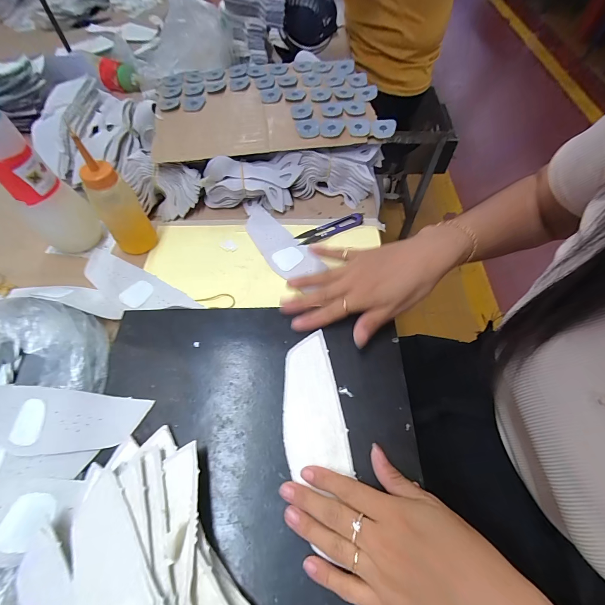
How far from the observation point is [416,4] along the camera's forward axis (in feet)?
2.489

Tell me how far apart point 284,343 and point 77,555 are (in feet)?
0.750

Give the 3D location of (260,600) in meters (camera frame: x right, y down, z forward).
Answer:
(-0.032, 0.221, 0.218)

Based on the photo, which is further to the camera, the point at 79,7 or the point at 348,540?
the point at 79,7

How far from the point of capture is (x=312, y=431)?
0.280 m

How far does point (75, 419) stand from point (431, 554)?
30.6 cm

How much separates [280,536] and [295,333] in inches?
7.05

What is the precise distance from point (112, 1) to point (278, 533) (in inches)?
54.53

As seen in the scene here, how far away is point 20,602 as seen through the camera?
0.690 ft

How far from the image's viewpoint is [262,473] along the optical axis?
26.5cm

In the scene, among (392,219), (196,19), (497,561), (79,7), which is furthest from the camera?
(392,219)

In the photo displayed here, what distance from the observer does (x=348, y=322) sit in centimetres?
34.3

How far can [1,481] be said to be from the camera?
24.6cm

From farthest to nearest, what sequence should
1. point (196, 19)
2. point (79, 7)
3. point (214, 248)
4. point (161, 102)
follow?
1. point (79, 7)
2. point (196, 19)
3. point (161, 102)
4. point (214, 248)

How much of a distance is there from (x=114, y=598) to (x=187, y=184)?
0.438m

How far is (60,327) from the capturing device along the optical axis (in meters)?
0.314

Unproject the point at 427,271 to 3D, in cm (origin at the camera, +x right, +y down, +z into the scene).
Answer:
(12.1, -2.9, 30.2)

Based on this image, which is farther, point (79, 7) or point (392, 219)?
point (392, 219)

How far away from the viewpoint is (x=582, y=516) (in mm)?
208

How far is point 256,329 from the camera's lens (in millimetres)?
335

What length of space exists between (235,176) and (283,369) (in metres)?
0.279

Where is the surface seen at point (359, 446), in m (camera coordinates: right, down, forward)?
(0.052, 0.132, 0.276)

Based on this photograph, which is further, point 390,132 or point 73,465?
point 390,132
